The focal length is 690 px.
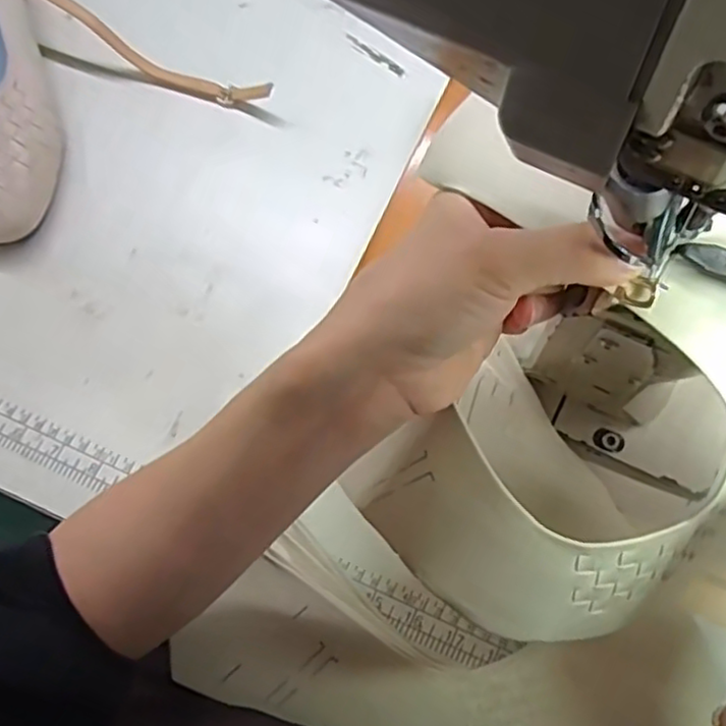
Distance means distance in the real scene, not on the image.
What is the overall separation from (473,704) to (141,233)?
13.60 inches

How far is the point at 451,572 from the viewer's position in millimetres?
268

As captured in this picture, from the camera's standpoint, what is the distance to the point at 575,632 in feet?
0.89

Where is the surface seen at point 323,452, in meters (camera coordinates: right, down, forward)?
(-0.014, 0.035, 0.261)

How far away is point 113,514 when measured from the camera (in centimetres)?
29.4

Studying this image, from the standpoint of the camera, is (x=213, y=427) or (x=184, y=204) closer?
(x=213, y=427)

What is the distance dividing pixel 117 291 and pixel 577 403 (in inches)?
11.45

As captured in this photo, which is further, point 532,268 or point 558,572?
point 558,572

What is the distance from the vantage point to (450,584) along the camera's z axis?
0.27 meters

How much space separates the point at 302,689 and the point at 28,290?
0.968 feet

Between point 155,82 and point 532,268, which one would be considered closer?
point 532,268

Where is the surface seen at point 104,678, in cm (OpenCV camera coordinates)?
(-11.2, 14.1, 30.6)

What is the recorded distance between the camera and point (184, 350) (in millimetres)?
443

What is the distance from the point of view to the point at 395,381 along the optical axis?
23.8 centimetres

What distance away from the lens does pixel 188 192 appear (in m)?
0.47

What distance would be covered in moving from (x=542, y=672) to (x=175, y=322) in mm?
299

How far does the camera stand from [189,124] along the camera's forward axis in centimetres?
48.3

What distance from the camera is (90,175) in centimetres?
47.5

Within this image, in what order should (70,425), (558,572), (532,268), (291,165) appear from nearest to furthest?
(532,268) < (558,572) < (70,425) < (291,165)

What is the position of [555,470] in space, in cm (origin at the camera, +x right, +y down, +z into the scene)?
(11.0, 6.2, 37.4)

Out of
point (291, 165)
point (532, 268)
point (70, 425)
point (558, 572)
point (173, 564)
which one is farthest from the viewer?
point (291, 165)

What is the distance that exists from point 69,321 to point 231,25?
0.770 feet

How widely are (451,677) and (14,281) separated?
35.7cm
